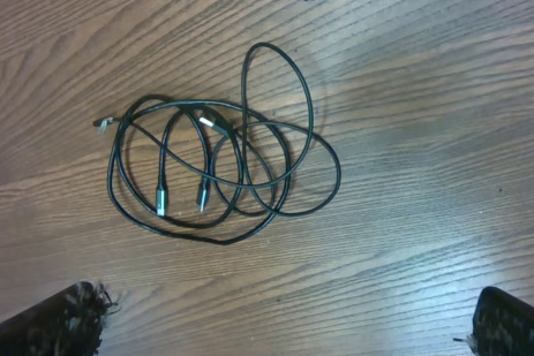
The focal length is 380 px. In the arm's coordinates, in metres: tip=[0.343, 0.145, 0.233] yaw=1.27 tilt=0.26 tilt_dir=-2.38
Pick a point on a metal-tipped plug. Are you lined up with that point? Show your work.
Metal-tipped plug: pixel (203, 190)
Where the gripper would land: (359, 126)
Gap right in the image ≈ -0.148 m
Gap up in the image ≈ -0.072 m
Image right, in the arm's axes = (cos(yaw), sin(yaw)) = (cos(1.27), sin(1.27)) = (0.296, 0.955)
Image up, in the arm's axes = (-sin(yaw), cos(yaw)) = (-0.955, 0.296)
Move = gap right × image right + gap up × image up = -0.148 × (0.296, 0.955) + (-0.072) × (-0.955, 0.296) = (0.025, -0.163) m
Target = tip + move = (0.343, 0.145) + (0.025, -0.163) = (0.368, -0.018) m
Length of the move = √(0.025² + (-0.163)²) = 0.165 m
Lined up (within 0.02 m)? 0.165 ≥ 0.02, so no
